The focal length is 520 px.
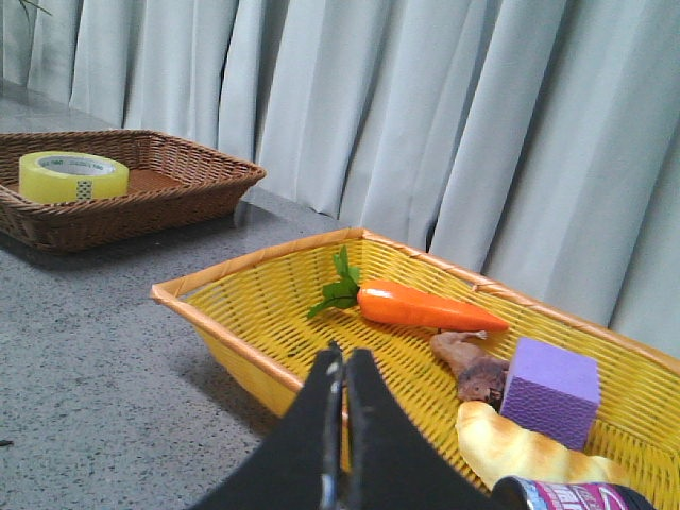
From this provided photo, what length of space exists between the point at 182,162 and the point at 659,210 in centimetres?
63.8

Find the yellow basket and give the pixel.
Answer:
(248,339)

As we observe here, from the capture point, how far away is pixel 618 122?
57.4 cm

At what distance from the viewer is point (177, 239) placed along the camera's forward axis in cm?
61.6

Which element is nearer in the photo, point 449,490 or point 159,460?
point 449,490

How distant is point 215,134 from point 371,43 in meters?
0.334

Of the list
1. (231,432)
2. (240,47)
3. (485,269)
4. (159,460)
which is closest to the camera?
(159,460)

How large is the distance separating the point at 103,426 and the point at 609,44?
611 millimetres

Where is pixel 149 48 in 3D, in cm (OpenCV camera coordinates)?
(-35.9, -36.1, 96.8)

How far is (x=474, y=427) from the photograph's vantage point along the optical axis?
1.171 feet

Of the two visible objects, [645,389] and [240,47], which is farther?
[240,47]

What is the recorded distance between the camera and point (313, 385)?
0.094m

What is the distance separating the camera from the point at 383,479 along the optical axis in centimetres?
6.7

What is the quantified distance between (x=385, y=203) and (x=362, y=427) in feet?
2.196

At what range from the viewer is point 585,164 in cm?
60.0

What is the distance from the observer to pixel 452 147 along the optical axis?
680 millimetres

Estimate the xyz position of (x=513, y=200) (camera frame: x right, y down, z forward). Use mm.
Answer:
(222, -57, 683)

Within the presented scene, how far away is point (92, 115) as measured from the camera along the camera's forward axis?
1.107 meters
